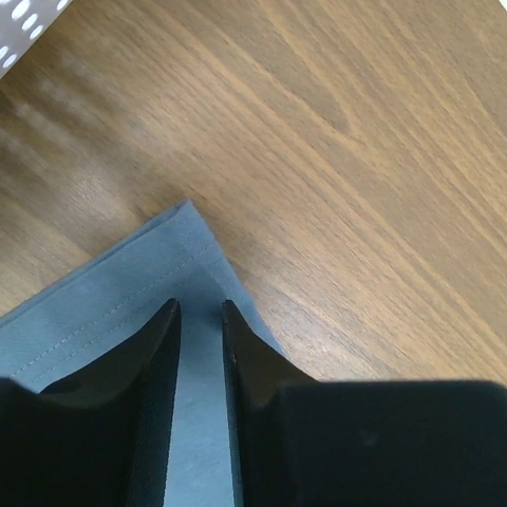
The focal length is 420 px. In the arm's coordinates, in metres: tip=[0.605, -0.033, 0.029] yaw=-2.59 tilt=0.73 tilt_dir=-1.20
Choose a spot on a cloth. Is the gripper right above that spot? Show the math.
Cloth: pixel (101, 303)
Spot straight below the gripper: (196, 306)
Offset right in the picture ≈ -0.035 m
Offset up in the picture ≈ 0.003 m
Picture right, in the arm's axes = (cos(yaw), sin(yaw)) = (cos(-2.59), sin(-2.59)) = (-0.852, -0.524)
Picture up, in the arm's axes = (-sin(yaw), cos(yaw)) = (0.524, -0.852)
Move = offset right × picture right + offset up × picture up = -0.035 × (-0.852, -0.524) + 0.003 × (0.524, -0.852) = (0.031, 0.016) m
New position = tip + move = (0.605, -0.033) + (0.031, 0.016) = (0.636, -0.017) m
Distance to move = √(0.031² + 0.016²) = 0.035 m
Lined up (within 0.02 m)? 0.035 ≥ 0.02, so no
